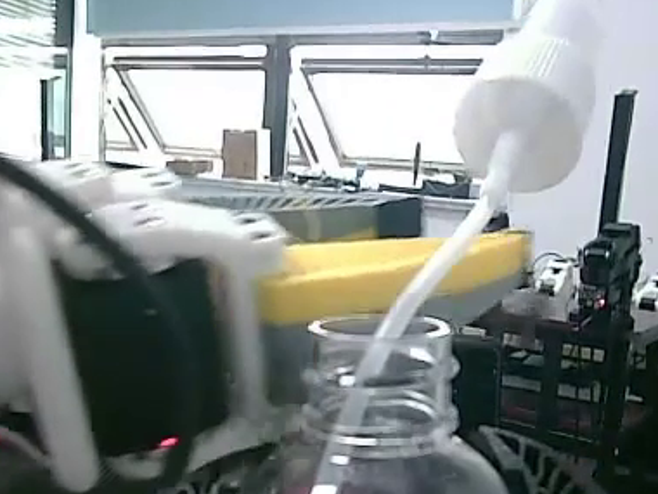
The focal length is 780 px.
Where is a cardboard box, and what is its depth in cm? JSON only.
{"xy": [245, 151], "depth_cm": 279.5}
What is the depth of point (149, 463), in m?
0.150
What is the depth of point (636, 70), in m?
2.053
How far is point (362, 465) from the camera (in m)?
0.106
